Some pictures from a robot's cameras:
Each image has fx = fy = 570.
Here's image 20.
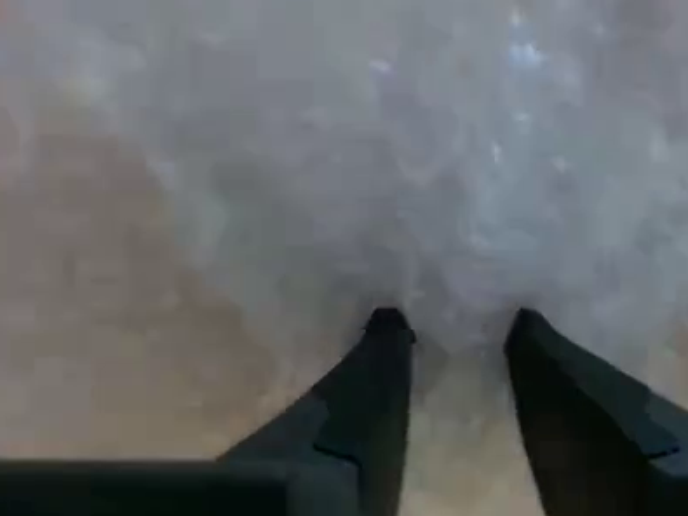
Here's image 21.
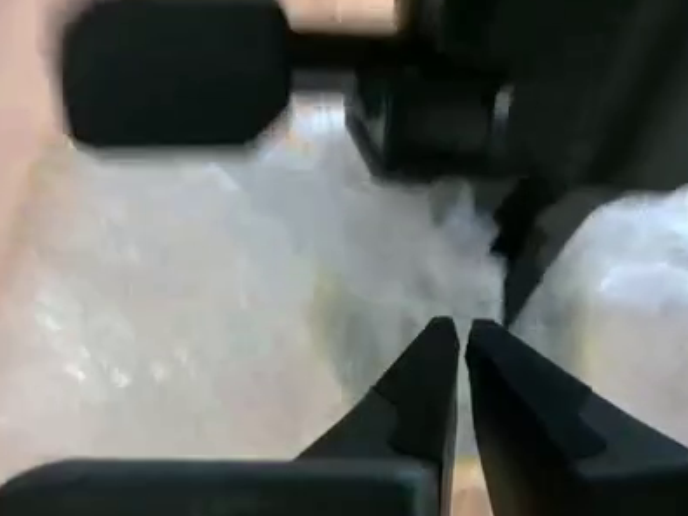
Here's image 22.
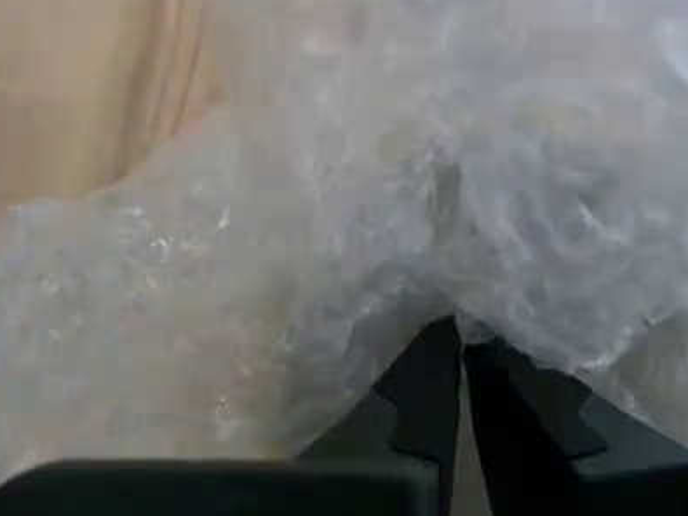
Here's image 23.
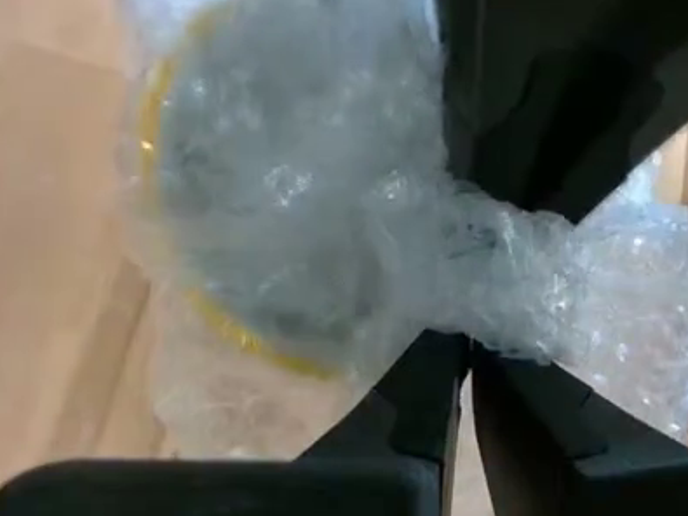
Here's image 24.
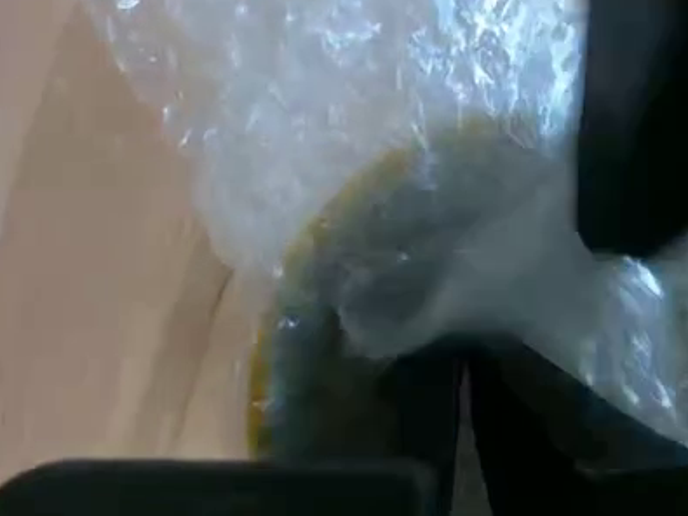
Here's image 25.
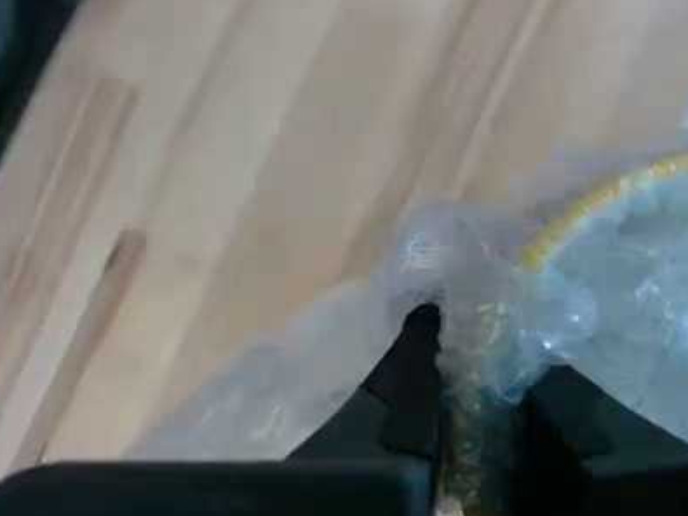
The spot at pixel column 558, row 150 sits 26.9 centimetres from the camera.
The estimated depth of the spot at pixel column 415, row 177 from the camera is 27.5 centimetres.
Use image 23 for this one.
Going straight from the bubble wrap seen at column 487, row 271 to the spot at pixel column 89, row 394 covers 13.1 centimetres.
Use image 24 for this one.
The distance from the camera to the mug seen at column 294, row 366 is 9.9 centimetres.
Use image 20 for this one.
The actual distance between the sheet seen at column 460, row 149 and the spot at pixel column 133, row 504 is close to 7.0 centimetres.
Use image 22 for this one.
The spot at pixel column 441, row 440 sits 6.2 centimetres from the camera.
